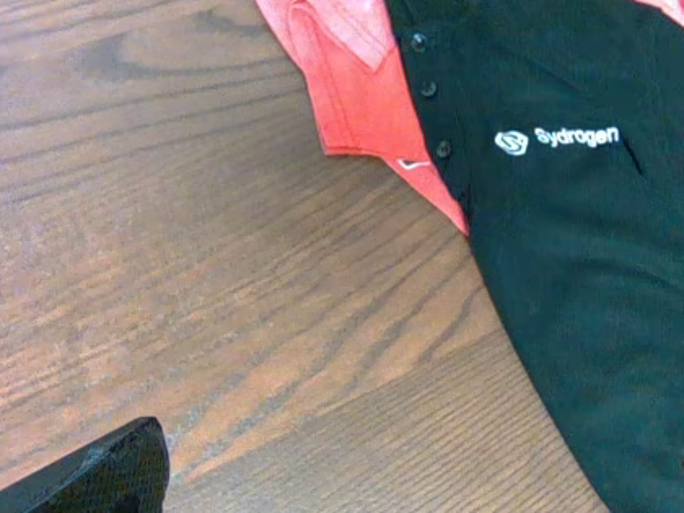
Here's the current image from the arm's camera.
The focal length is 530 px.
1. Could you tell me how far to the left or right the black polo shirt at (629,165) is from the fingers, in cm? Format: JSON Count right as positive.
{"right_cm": 13.9}
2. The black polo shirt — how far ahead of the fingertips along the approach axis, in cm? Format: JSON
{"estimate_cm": 28.1}
